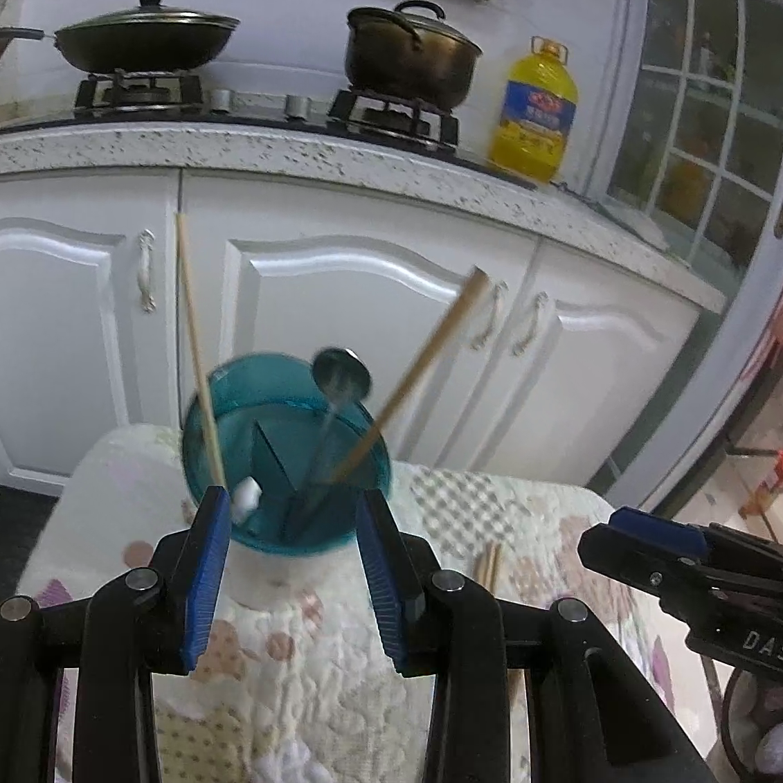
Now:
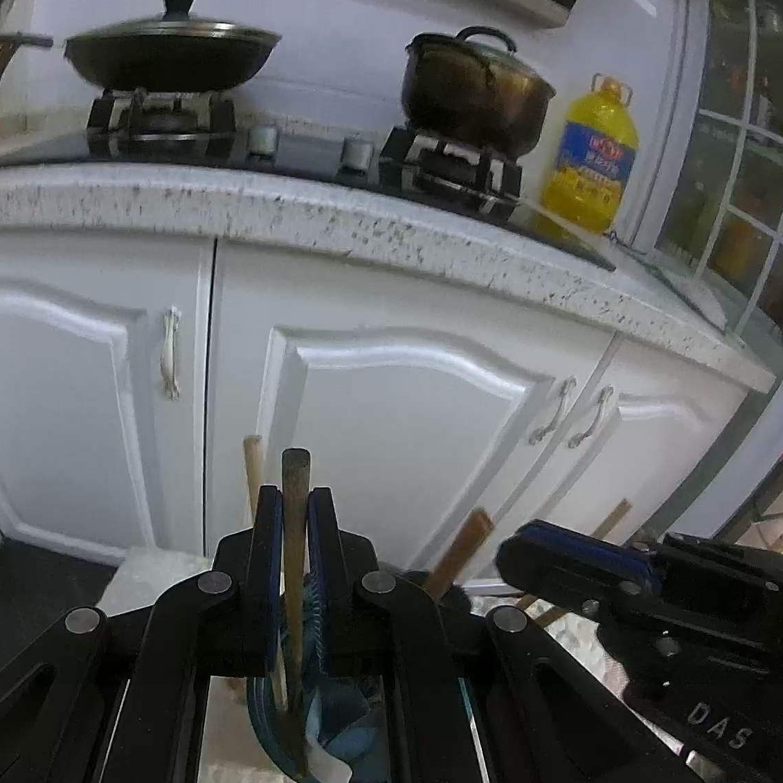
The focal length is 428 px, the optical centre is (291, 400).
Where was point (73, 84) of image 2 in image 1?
[58, 75]
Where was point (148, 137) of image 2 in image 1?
[127, 108]
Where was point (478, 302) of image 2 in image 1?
[399, 211]
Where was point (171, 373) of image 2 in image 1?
[147, 289]
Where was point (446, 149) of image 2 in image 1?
[390, 108]
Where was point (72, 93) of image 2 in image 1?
[57, 83]
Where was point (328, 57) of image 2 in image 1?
[285, 38]
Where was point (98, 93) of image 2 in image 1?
[84, 76]
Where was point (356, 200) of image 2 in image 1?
[292, 134]
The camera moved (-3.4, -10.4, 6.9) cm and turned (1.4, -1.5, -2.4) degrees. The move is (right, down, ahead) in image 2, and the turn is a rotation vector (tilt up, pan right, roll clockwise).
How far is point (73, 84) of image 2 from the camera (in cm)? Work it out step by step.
Match in image 1: (58, 75)
Lens distortion: too large to triangulate
Depth by eye ≈ 64.4 cm
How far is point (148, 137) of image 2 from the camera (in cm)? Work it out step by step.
Match in image 1: (127, 108)
Lens distortion: too large to triangulate
Depth by eye ≈ 44.9 cm
